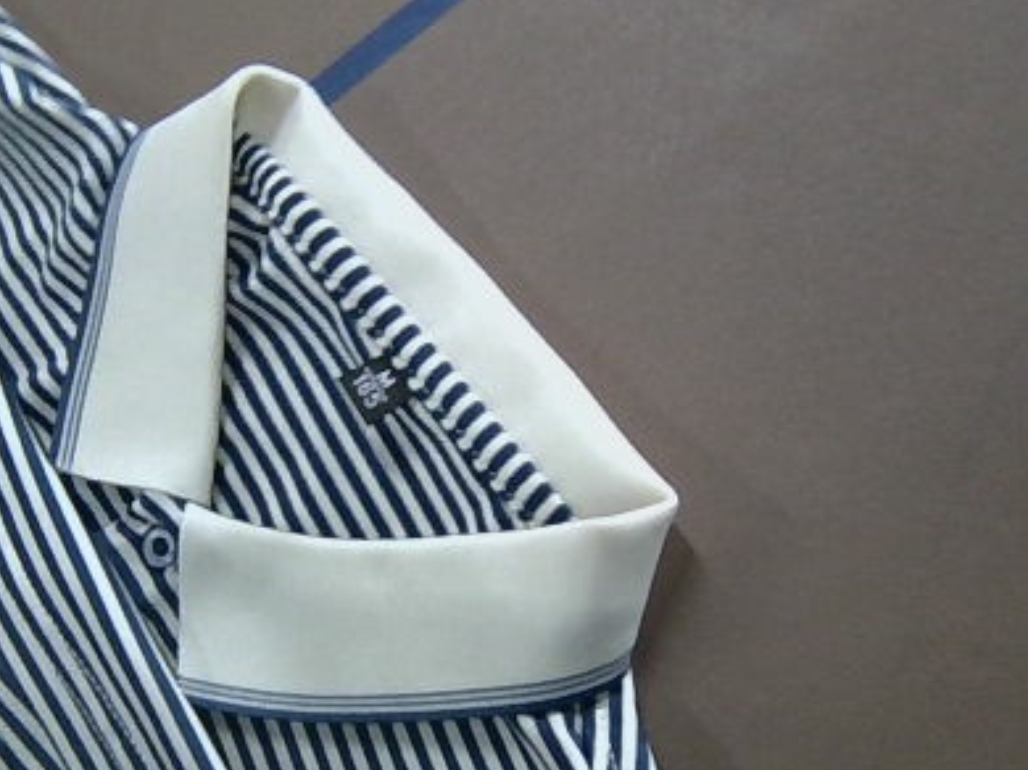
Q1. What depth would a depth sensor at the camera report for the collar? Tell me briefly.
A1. It's about 28.9 centimetres away.

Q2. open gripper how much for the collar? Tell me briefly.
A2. Roughly 10.4 centimetres.

